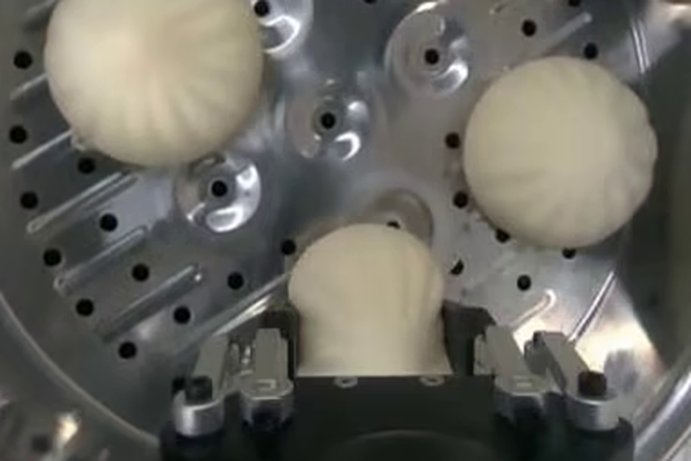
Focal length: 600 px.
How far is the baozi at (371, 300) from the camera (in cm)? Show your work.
Actual size ≈ 5.6 cm
Endpoints: (297, 307), (443, 295)
Size in pixels = √((443 − 297)² + (307 − 295)²) = 146 px
Distance from the camera = focal length × actual size / size in pixels = 600 × 5.6 / 146 = 23.0 cm
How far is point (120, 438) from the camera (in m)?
0.220
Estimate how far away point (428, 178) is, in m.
0.244
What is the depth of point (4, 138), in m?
0.225
